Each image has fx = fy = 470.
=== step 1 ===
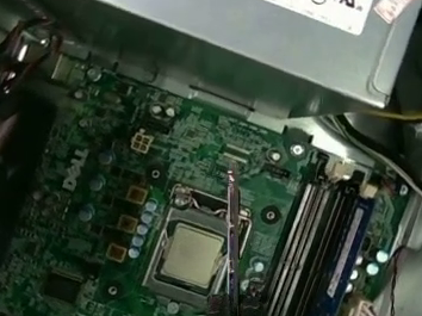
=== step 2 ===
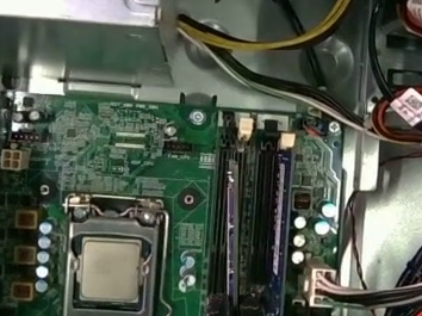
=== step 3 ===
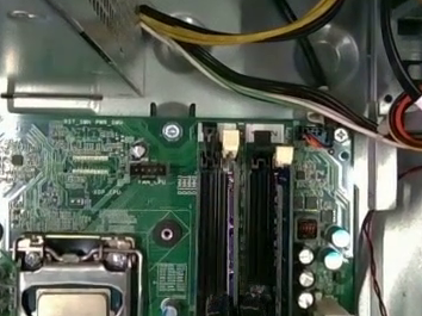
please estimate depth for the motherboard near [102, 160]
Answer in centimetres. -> 20.1 cm.
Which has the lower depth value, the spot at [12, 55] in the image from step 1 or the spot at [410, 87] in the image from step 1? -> The spot at [12, 55] in the image from step 1.
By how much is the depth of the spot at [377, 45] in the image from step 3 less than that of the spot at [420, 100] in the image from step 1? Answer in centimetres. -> 9.8 cm.
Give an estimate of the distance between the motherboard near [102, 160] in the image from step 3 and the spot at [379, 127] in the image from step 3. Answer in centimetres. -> 11.6 cm.
